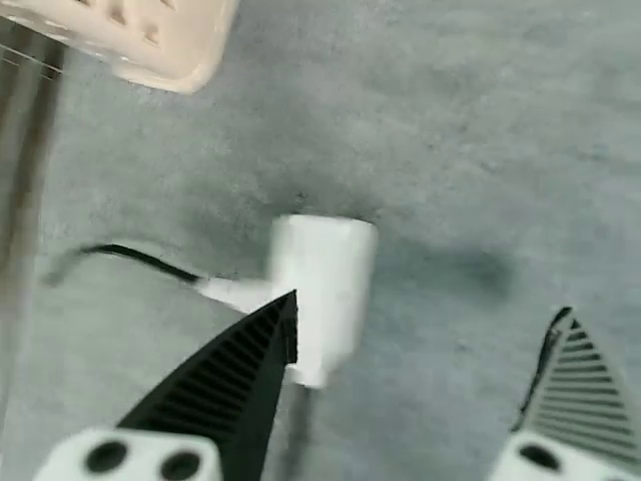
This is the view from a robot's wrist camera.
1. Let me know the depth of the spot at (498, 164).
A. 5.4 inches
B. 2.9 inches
A
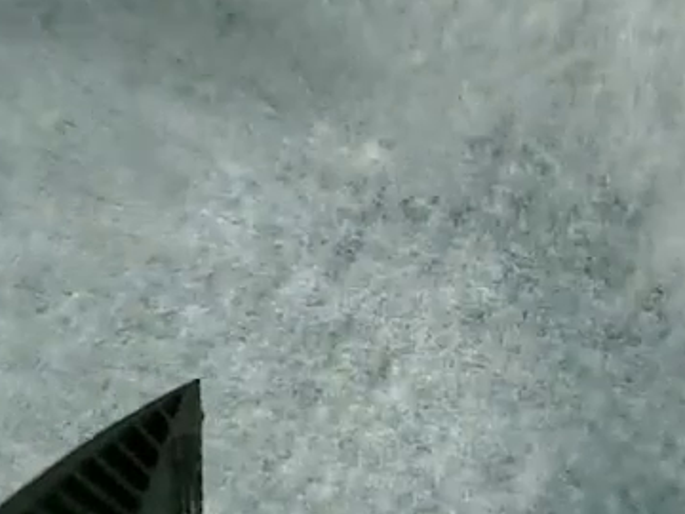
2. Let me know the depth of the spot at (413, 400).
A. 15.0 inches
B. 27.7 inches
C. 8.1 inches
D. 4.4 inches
C
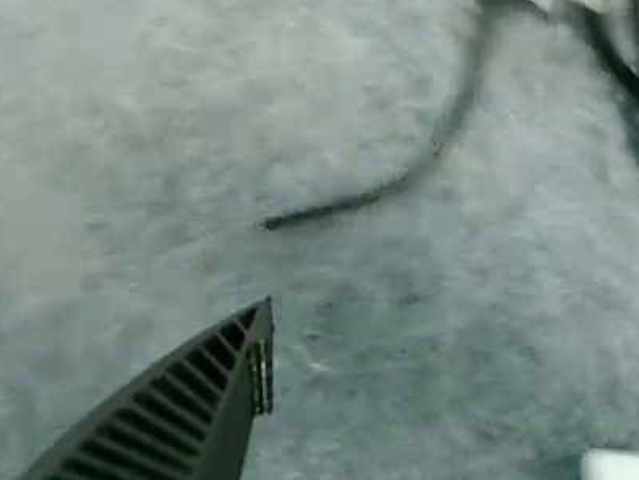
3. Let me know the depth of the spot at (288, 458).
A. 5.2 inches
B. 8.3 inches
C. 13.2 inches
B
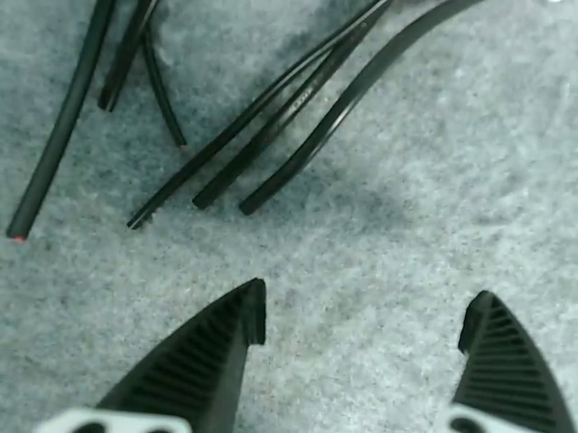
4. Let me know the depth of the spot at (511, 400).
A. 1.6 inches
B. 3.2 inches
B
